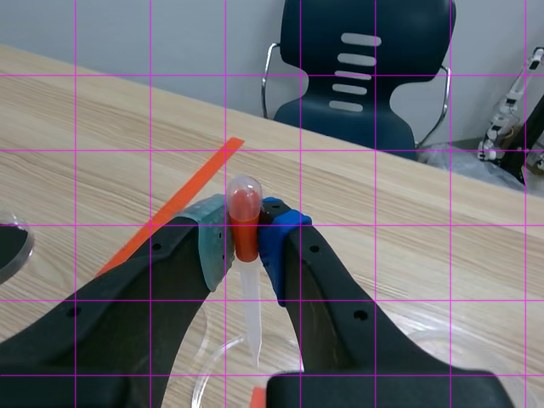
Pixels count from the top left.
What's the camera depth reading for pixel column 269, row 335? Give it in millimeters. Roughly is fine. 258
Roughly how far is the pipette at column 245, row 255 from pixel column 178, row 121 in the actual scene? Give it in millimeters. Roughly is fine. 386
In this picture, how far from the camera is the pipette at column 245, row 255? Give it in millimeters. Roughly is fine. 120
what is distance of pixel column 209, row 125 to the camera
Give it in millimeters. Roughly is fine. 458
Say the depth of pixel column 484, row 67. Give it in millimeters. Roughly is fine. 1290
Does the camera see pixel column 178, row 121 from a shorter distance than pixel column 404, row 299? No
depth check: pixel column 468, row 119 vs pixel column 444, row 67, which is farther pixel column 468, row 119
